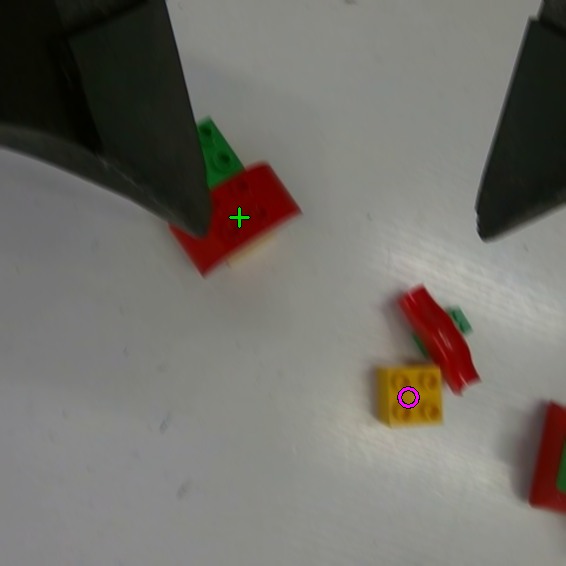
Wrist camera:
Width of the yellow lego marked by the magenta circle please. 3.6 cm
